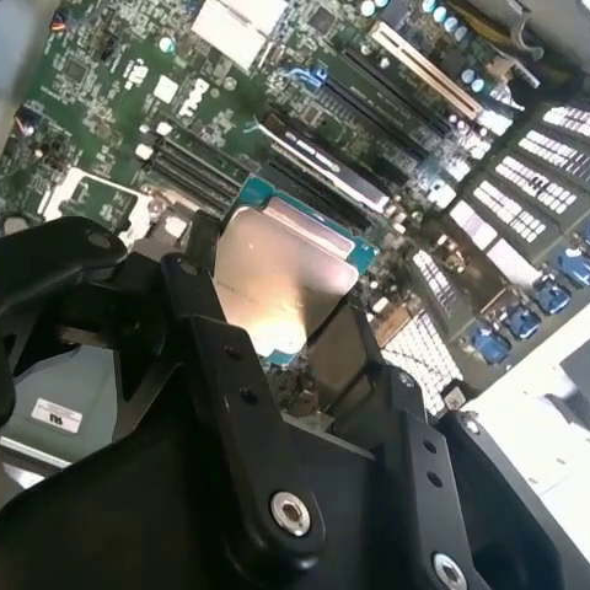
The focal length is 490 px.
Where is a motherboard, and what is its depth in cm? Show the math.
Pixel: (165, 101)
Endpoints: (16, 119), (482, 124)
Apparent size = sqrt((482 - 16)^2 + (124 - 119)^2) = 466 px
Physical size ≈ 31.0 cm
Depth = focal length * physical size / apparent size = 490 * 31.0 / 466 = 32.6 cm
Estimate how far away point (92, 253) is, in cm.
9.9
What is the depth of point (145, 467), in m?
0.069
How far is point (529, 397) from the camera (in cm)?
49.2
